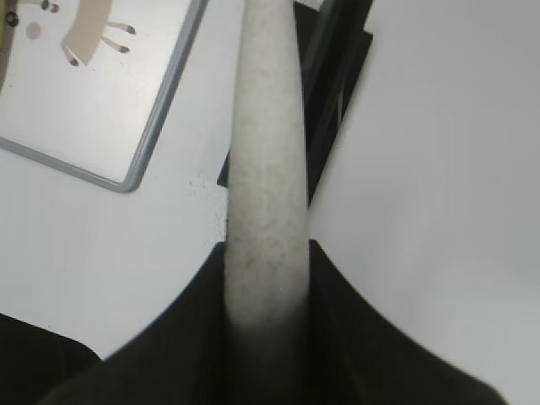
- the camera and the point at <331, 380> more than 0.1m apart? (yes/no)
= No
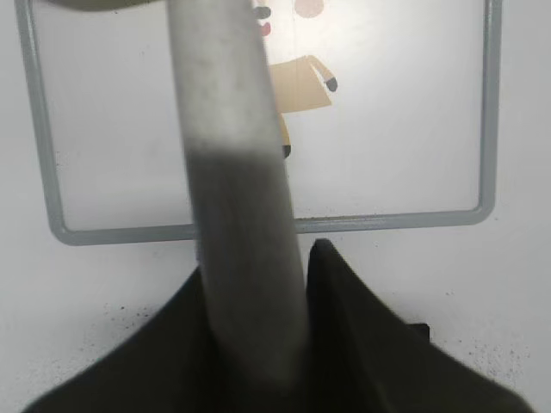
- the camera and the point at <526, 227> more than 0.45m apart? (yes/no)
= No
